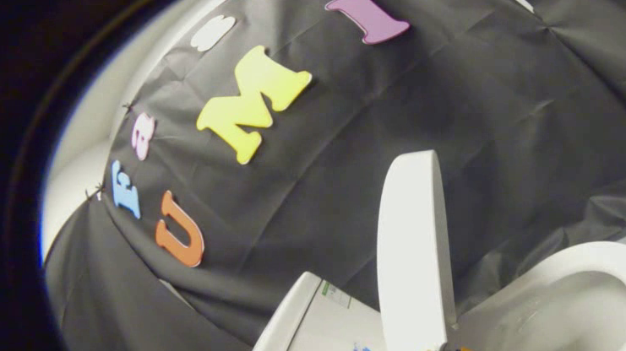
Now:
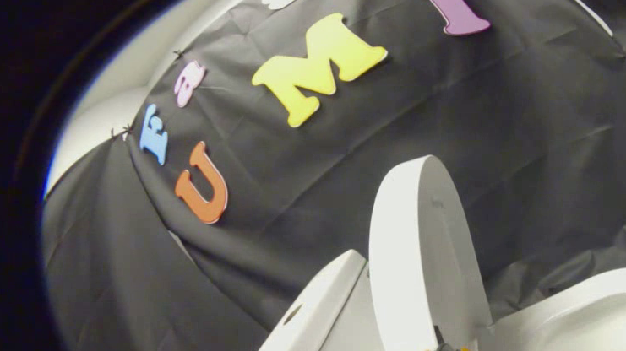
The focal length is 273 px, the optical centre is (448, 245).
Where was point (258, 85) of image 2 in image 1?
[204, 129]
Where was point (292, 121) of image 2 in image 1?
[241, 159]
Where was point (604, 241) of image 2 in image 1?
[573, 216]
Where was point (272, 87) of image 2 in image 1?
[216, 129]
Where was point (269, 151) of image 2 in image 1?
[228, 190]
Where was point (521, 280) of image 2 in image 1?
[498, 269]
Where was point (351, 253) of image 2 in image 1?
[306, 275]
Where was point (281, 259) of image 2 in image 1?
[265, 289]
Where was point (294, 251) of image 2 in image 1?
[274, 280]
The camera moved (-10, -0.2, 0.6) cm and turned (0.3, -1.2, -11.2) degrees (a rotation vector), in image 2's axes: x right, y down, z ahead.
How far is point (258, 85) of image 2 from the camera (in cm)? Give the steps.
In image 1: (204, 129)
Lens distortion: too large to triangulate
Estimated depth ≈ 58.6 cm
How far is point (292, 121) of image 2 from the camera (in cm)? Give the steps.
In image 1: (241, 159)
Lens distortion: too large to triangulate
Estimated depth ≈ 68.4 cm
